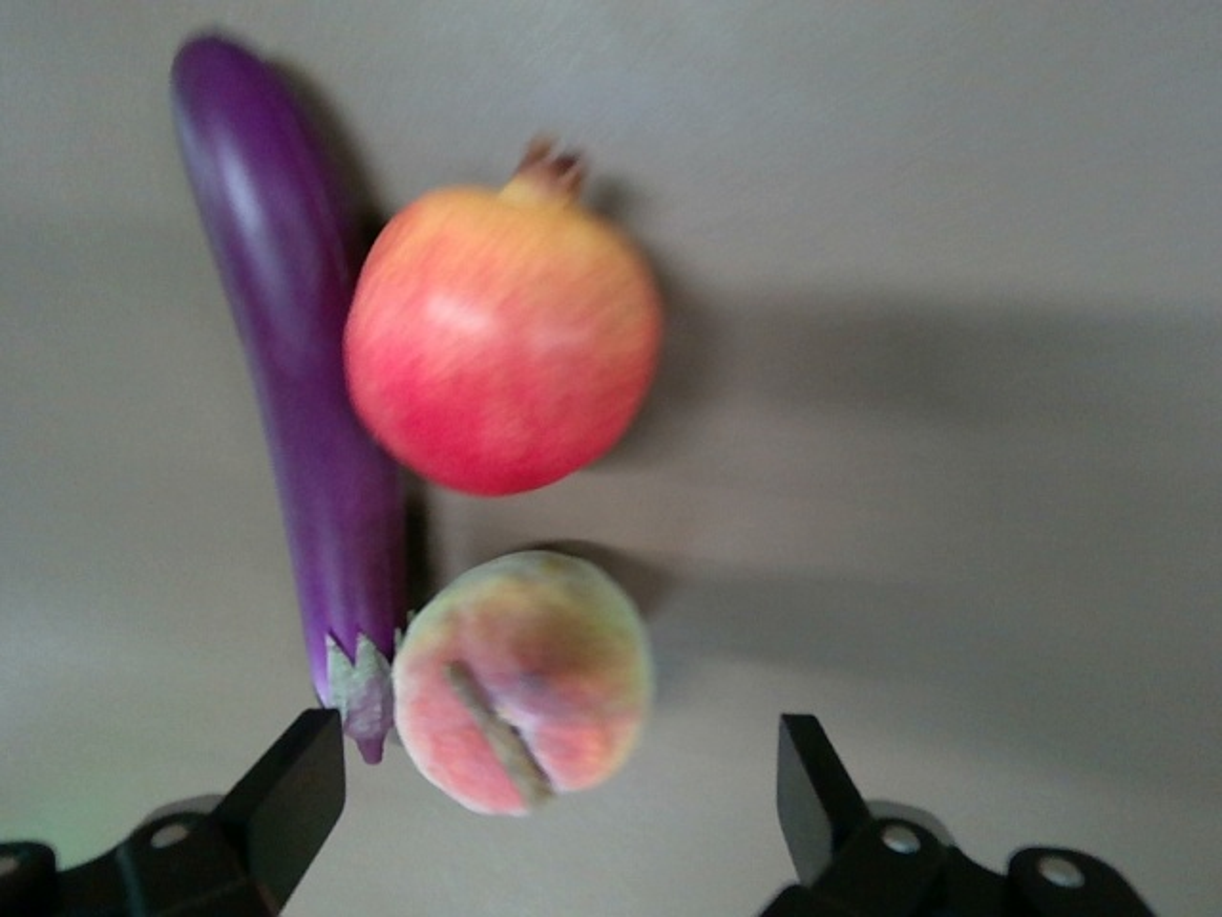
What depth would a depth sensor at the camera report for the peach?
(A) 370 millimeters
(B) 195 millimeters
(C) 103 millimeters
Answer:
(B)
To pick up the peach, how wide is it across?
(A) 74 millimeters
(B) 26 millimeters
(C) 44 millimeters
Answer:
(A)
